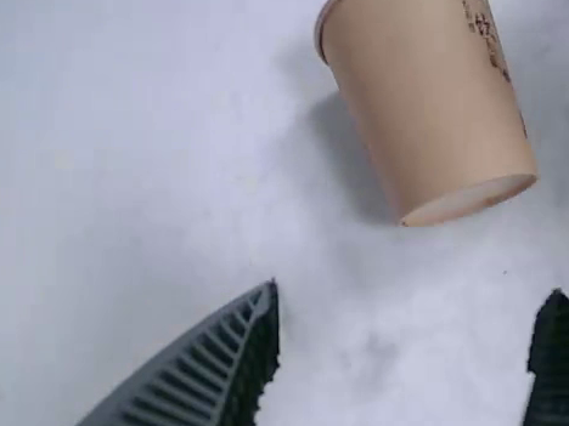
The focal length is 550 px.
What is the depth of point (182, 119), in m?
0.25
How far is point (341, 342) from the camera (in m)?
0.21
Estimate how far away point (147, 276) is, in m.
0.23
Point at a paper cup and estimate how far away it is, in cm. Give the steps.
Pixel: (406, 33)
Opposite edges: (349, 107), (506, 66)
Size in the image = √((506 - 349)² + (107 - 66)²) = 162 px
Real size ≈ 5.1 cm
Depth = focal length × real size / size in the image = 550 × 5.1 / 162 = 17.3 cm
